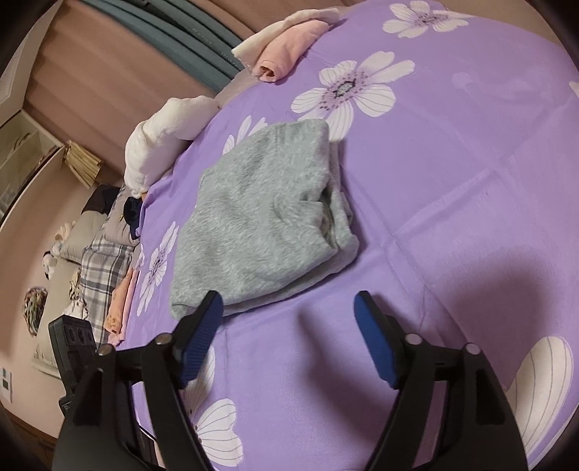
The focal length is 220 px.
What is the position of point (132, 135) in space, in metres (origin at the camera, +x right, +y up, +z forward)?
(-0.547, 0.352, 0.566)

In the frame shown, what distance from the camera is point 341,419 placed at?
0.315 feet

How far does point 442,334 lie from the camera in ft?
0.29

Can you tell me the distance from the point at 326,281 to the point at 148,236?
28.24 inches

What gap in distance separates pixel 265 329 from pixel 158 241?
23.33 inches

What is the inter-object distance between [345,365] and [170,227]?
0.61 metres

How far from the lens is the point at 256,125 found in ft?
1.47

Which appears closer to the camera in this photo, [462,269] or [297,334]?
[462,269]

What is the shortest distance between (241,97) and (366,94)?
1.386 feet

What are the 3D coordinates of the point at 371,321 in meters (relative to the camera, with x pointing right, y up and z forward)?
(0.036, -0.038, 0.090)

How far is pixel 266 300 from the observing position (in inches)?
6.74

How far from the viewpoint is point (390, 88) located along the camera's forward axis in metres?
0.21

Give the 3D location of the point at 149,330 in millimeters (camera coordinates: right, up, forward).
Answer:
(-286, -189, 356)

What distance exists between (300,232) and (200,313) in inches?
3.02

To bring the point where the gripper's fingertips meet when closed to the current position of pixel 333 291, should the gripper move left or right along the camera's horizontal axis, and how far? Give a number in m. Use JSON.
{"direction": "right", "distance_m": 0.029}

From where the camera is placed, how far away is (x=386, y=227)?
14.1 cm

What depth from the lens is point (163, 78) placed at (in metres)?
0.96

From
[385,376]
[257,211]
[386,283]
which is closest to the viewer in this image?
[385,376]

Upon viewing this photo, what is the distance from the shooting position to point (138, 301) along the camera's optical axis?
20.41 inches

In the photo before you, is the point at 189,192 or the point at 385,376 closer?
the point at 385,376

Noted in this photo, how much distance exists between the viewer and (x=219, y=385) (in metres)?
0.17

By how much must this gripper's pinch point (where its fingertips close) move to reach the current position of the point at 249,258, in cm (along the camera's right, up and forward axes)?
(-3.1, 2.1, 3.1)

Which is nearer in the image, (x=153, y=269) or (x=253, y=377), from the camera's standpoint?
(x=253, y=377)

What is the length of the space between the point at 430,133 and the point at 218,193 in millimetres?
228

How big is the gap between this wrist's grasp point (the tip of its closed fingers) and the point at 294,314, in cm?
3.7

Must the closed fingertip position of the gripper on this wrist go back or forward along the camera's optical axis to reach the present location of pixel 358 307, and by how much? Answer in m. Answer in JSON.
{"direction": "back", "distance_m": 0.020}

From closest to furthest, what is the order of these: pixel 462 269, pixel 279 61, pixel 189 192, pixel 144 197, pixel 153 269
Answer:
pixel 462 269
pixel 279 61
pixel 153 269
pixel 189 192
pixel 144 197
